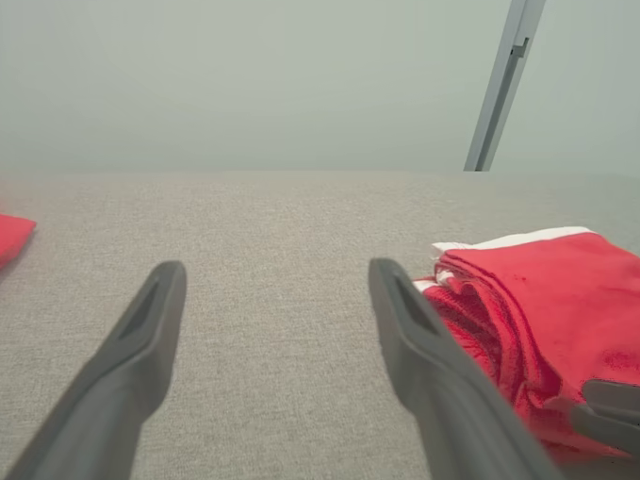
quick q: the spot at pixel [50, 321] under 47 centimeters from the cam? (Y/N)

Y.

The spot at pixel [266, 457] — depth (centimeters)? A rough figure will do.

The depth is 21 centimeters.

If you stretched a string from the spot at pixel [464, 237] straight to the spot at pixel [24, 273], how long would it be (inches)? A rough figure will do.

That's roughly 13 inches.

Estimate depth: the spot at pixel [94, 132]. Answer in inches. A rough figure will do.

It's 28 inches away.

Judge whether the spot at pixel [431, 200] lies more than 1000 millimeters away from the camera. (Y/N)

N.

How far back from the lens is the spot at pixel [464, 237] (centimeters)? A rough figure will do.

I'd estimate 41 centimeters.

